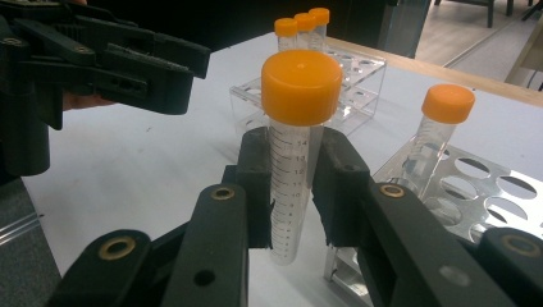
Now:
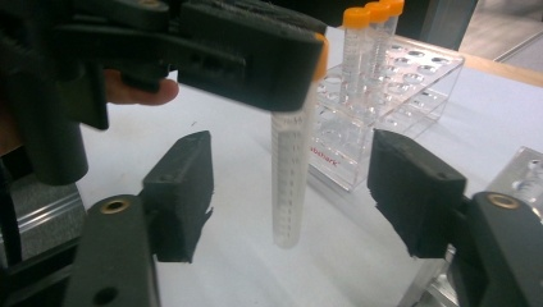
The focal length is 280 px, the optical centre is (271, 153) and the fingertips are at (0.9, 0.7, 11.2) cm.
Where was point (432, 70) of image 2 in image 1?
[359, 72]
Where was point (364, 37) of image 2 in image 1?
[295, 44]
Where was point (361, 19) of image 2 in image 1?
[290, 28]
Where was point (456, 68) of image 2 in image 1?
[379, 69]
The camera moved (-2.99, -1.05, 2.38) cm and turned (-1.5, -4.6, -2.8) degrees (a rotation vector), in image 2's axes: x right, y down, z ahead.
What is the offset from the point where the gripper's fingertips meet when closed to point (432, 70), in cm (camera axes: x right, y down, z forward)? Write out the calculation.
Same point in image 1: (359, 72)
Lens distortion: small
Without the rotation = (359, 72) rotated by (1.5, 4.6, 2.8) degrees = (389, 67)
Parallax in x = 389 - 432 = -43 px
Pixels from centre = 389 - 271 = 118 px
Depth = (focal length × move right - pixels from centre × move ahead) / parallax = (280 × (-2.99) - 118 × 2.38) / (-43) = (-837.2 - 280.84) / (-43) = -1118.04 / (-43) = 26.0 cm
Right of the camera ≈ 15.1 cm
Down from the camera ≈ -7.8 cm
From the fingertips = (right, down, depth) - fingertips = (15.1, -7.8, 26.0) - (0.9, 0.7, 11.2) = (14.2, -8.5, 14.8) cm
Between the fingers? no
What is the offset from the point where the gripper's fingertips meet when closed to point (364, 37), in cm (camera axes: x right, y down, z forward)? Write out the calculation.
Same point in image 1: (295, 44)
Lens distortion: small
Without the rotation = (295, 44) rotated by (1.5, 4.6, 2.8) degrees = (324, 36)
Parallax in x = 324 - 364 = -40 px
Pixels from centre = 324 - 271 = 53 px
Depth = (focal length × move right - pixels from centre × move ahead) / parallax = (280 × (-2.99) - 53 × 2.38) / (-40) = (-837.2 - 126.14) / (-40) = -963.34 / (-40) = 24.1 cm
Right of the camera = (x - centre x) × depth / focal length = (364 - 271) × 24.1 / 280 = 8.0 cm
Down from the camera = (y - centre y) × depth / focal length = (37 - 153) × 24.1 / 280 = -10.0 cm
From the fingertips = (right, down, depth) - fingertips = (8.0, -10.0, 24.1) - (0.9, 0.7, 11.2) = (7.1, -10.7, 12.9) cm
Between the fingers? no
